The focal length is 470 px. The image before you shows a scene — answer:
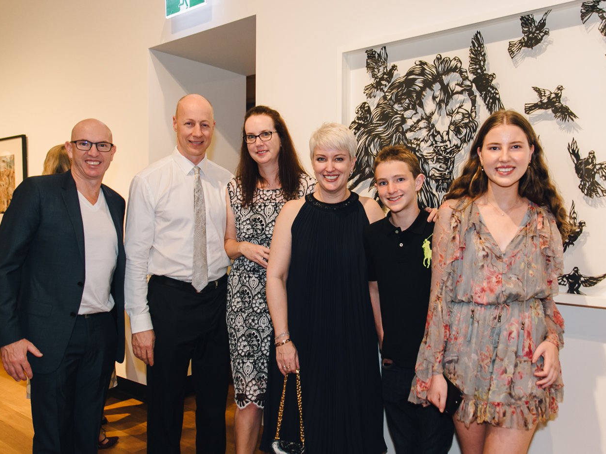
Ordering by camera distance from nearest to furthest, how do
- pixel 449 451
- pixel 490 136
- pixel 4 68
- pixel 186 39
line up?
pixel 490 136
pixel 449 451
pixel 186 39
pixel 4 68

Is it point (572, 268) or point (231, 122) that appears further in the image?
point (231, 122)

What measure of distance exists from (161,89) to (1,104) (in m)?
2.53

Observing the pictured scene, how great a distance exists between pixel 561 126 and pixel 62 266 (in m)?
2.15

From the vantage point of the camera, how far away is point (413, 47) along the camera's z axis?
2250mm

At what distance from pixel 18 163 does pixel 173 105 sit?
2140mm

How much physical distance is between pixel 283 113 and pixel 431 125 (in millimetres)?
965

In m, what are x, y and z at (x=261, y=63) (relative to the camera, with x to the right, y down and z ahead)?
(-0.26, -1.02, 2.92)

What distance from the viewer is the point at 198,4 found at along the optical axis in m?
3.21

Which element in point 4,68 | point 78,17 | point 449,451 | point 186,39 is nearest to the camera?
point 449,451

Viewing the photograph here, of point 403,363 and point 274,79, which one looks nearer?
point 403,363

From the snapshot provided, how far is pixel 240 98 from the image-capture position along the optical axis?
437cm

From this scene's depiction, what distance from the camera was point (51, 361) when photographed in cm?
198

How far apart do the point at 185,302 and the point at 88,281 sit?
442 millimetres

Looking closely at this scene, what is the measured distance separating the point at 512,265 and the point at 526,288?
87 mm

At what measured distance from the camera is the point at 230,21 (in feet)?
10.1

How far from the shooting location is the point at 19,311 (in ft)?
6.63

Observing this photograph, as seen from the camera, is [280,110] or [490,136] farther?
[280,110]

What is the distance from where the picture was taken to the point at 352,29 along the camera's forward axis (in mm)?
2502

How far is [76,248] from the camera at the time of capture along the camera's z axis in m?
2.04

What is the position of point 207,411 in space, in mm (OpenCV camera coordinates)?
(-482, 928, 2357)

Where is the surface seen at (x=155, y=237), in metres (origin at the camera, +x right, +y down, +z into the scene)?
(-0.72, 0.05, 2.30)

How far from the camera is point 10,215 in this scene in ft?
6.47
